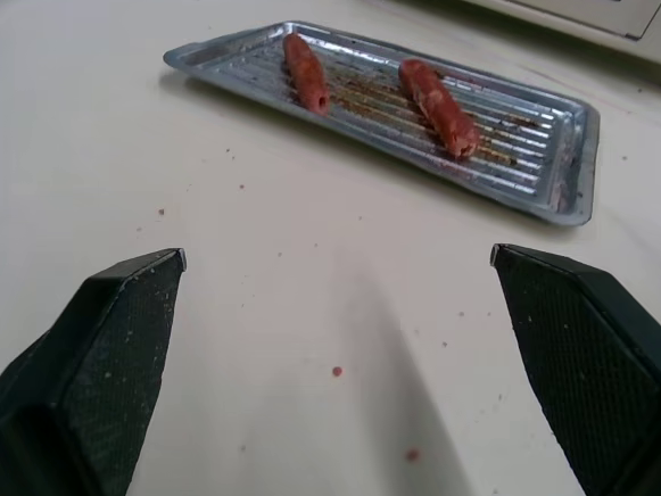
Guess how far the spot at (302, 474) is from the lens. -> 11.8 centimeters.
Find the distance between the spot at (362, 206) and the camera. -> 21.0 centimeters.
Please tell me the depth of the spot at (201, 459) as seen from the camera. -> 11.6 centimeters.
What's the range from the camera to the spot at (405, 192)? -> 22.4 centimeters.
In this picture, how far from the camera is the spot at (348, 143)? -> 25.3 centimeters.
From the camera, how far is the spot at (352, 353)? -> 14.8 centimeters.
i need the depth for the spot at (614, 258) -> 19.9 centimeters.
